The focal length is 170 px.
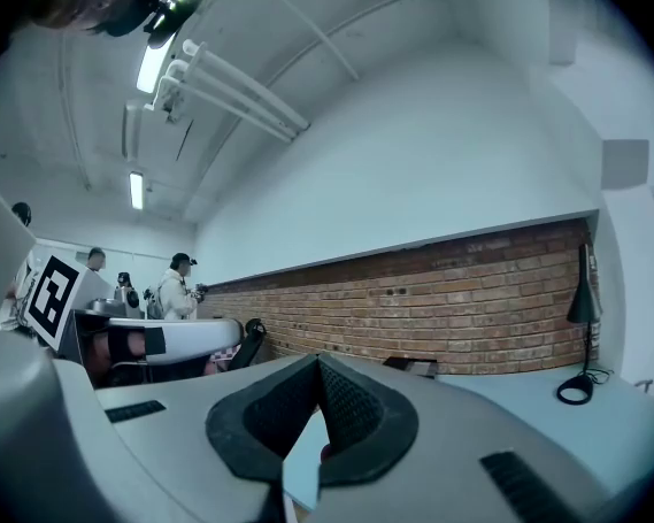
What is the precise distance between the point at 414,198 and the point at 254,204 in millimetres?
1651

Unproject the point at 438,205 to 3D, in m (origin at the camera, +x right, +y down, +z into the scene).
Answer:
(0.523, -0.266, 0.726)

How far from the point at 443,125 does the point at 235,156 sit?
2439 millimetres

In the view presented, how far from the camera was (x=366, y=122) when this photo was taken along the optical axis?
1048 millimetres

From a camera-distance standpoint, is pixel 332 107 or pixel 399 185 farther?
pixel 332 107

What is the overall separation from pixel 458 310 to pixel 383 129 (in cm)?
115.0

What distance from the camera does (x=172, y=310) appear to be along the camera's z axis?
1.415 meters

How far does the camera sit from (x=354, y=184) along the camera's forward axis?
104.1cm

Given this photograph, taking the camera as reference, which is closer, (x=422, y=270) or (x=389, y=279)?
(x=422, y=270)

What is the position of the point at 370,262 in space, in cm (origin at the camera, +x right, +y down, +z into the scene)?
(26.6, 0.6, 104.4)

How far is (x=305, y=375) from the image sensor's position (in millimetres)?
92

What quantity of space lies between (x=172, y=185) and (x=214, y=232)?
48.86 inches

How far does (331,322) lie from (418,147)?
119.2 cm

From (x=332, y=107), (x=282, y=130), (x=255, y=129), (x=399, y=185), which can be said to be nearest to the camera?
(x=399, y=185)

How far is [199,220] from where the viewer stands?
3510 mm

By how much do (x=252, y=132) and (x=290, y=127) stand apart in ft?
2.095

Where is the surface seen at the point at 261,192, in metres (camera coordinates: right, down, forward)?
(-0.714, -0.763, 1.775)

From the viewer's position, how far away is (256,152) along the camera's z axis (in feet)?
6.717

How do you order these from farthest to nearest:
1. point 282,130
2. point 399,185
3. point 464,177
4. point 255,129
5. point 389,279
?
1. point 255,129
2. point 282,130
3. point 389,279
4. point 399,185
5. point 464,177

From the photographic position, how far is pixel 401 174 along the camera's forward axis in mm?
856

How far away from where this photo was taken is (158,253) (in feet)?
9.651

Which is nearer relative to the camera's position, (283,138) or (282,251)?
(282,251)

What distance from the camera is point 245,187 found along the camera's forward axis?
6.857 feet
